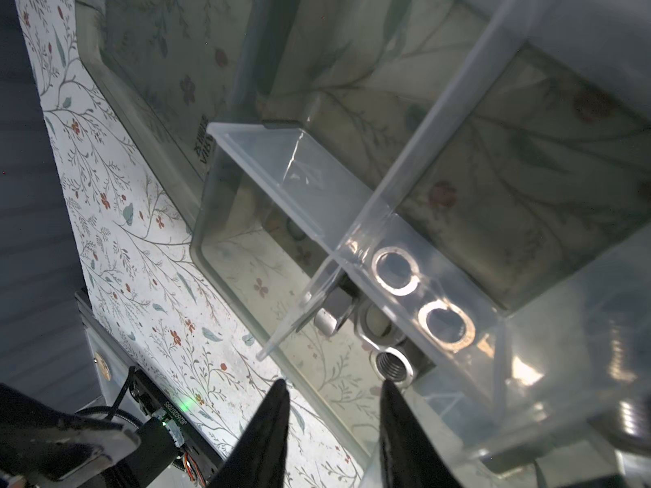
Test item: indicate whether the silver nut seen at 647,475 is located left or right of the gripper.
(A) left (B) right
B
